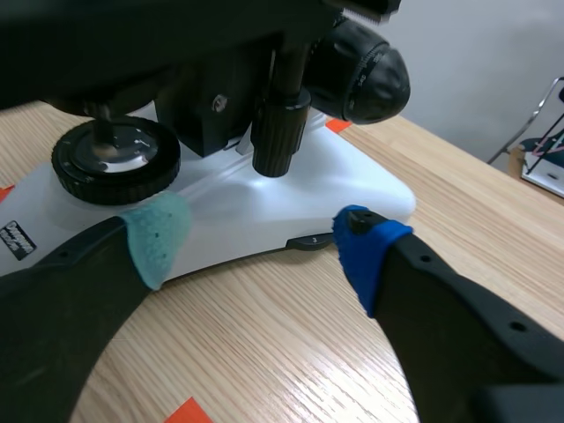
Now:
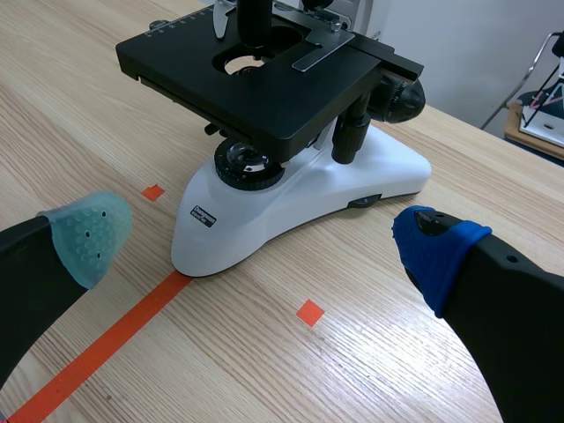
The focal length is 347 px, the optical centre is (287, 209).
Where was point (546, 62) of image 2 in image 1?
[552, 107]
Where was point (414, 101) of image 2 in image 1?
[392, 88]
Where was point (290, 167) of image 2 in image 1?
[186, 174]
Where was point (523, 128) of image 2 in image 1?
[526, 175]
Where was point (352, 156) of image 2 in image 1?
[287, 163]
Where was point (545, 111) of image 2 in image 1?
[549, 159]
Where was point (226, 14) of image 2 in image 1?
out of view
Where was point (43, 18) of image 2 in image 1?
out of view
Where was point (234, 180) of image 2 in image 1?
[74, 184]
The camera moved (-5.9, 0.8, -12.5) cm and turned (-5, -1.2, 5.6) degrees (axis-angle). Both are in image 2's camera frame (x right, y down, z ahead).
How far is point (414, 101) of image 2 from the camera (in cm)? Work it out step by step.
In image 1: (392, 88)
Lens distortion: small
Without the rotation = (392, 88) rotated by (5, 1.2, -5.6) degrees = (390, 41)
Disparity in y = 41 - 101 = -60 px
Pixels from centre = 41 - 209 = -168 px
Depth = (focal length × move down - pixels from centre × move ahead) / disparity = (347 × 0.8 - (-168) × (-12.5)) / (-60) = (277.6 - 2100) / (-60) = -1822.4 / (-60) = 30.4 cm
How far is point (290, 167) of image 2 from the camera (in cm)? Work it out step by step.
In image 1: (186, 174)
Lens distortion: small
Without the rotation = (186, 174) rotated by (5, 1.2, -5.6) degrees = (188, 153)
Disparity in x = 188 - 290 = -102 px
Pixels from centre = 188 - 287 = -99 px
Depth = (focal length × move right - pixels from centre × move ahead) / disparity = (347 × (-5.9) - (-99) × (-12.5)) / (-102) = (-2047.3 - 1237.5) / (-102) = -3284.8 / (-102) = 32.2 cm
